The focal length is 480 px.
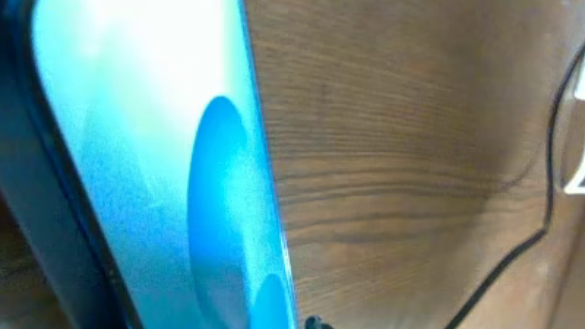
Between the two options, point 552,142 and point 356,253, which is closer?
point 356,253

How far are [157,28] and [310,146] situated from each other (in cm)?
8.5

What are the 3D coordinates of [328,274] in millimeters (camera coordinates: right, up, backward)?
(13, -41, -177)

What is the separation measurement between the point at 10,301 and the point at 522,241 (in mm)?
422

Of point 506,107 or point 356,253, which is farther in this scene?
point 506,107

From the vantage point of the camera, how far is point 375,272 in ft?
0.684

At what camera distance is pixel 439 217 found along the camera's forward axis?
0.251 m

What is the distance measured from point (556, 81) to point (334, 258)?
27.3 cm

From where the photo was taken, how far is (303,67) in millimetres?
138

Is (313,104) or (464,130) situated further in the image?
(464,130)

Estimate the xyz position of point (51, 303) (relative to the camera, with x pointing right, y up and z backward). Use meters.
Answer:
(-0.049, -0.029, -0.092)

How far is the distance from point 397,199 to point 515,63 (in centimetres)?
13.4

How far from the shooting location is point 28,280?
87 mm

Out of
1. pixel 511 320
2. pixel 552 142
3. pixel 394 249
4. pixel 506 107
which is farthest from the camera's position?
pixel 511 320

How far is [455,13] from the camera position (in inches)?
8.14

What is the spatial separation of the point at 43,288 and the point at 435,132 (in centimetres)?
17.7

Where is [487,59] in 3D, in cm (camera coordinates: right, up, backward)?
(9.6, 5.2, -24.8)

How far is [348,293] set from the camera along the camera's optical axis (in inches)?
7.63

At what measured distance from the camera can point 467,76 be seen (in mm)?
234

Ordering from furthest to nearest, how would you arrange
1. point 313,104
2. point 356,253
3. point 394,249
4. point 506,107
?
point 506,107 → point 394,249 → point 356,253 → point 313,104

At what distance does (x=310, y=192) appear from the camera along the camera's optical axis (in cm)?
15.6

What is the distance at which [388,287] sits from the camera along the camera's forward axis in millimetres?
223
